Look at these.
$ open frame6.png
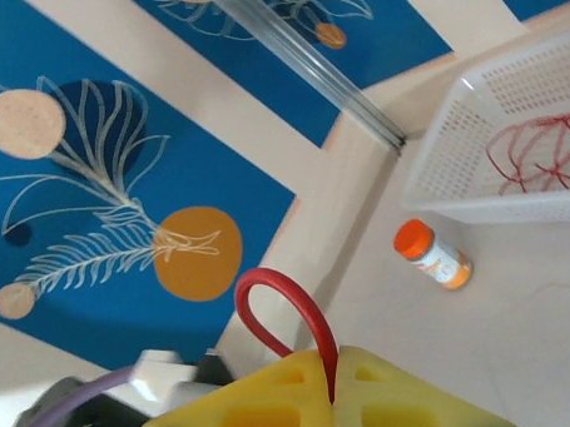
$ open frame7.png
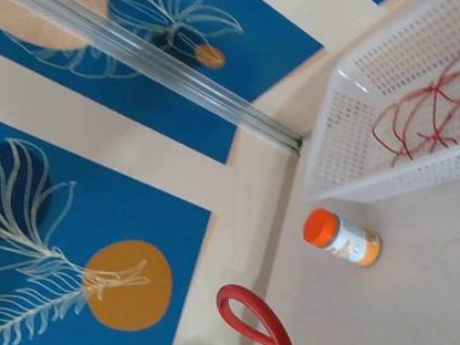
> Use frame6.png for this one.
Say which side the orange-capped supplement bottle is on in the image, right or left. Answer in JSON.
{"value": "right"}
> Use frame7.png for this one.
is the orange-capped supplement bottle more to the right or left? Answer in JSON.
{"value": "right"}
